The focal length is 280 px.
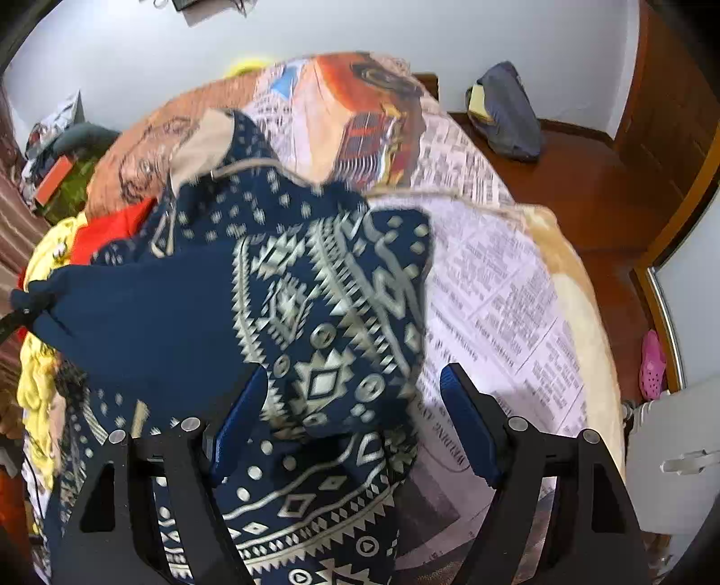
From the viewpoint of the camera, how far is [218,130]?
0.987 feet

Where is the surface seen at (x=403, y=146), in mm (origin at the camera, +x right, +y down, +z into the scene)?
(68, -198, 321)

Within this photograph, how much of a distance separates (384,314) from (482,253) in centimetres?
9.8

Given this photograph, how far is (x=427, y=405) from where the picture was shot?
5.65 inches

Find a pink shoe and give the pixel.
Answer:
(653, 365)

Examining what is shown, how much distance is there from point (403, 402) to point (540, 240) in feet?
0.611

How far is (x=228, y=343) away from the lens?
0.176 m

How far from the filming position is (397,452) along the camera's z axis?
13.2 centimetres

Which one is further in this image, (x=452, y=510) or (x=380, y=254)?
(x=380, y=254)

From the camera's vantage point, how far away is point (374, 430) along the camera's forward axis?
0.441 feet

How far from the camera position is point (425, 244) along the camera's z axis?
176 mm

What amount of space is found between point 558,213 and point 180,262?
1196 millimetres

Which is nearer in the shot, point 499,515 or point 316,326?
point 499,515

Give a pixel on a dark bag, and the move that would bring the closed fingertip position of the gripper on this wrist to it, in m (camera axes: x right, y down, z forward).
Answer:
(503,112), offset (0.656, -0.840, 0.738)

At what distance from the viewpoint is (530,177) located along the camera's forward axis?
0.942 m

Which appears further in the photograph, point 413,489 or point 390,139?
point 390,139

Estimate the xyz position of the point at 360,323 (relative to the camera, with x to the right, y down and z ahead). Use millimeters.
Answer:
(5, 13, 151)

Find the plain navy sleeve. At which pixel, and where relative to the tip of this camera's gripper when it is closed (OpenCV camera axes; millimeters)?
(148, 310), offset (-185, -26, 74)

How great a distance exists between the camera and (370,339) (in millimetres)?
147

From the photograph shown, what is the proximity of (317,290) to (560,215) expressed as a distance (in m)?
1.126

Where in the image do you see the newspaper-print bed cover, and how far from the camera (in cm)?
[495, 292], 16.9 cm

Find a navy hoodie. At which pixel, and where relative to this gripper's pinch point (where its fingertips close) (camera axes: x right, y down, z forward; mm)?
(315, 292), offset (-23, -40, 35)
